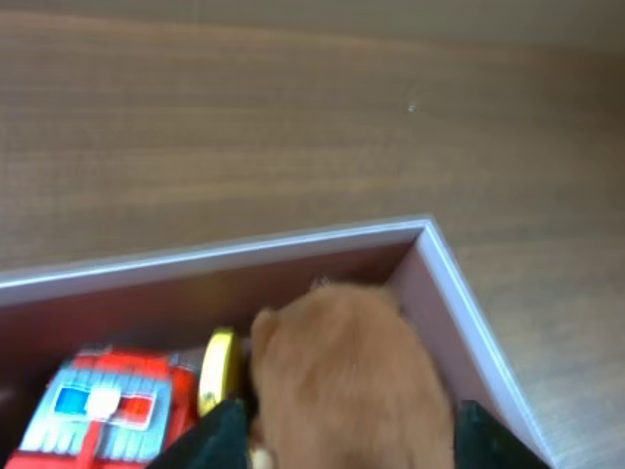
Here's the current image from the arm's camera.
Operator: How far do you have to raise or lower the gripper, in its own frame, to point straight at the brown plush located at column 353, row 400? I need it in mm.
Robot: down: 50 mm
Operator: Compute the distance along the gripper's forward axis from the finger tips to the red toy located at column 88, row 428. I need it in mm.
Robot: ~41 mm
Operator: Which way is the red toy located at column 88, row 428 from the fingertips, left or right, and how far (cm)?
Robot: left: 8.5 cm
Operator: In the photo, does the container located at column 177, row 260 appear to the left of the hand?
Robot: yes
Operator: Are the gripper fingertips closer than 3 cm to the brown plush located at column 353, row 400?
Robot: no
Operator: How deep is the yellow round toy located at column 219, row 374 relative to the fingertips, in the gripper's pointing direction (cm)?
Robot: ~8.2 cm
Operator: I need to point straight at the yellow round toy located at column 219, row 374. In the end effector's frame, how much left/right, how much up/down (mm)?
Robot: left: 54 mm, down: 57 mm
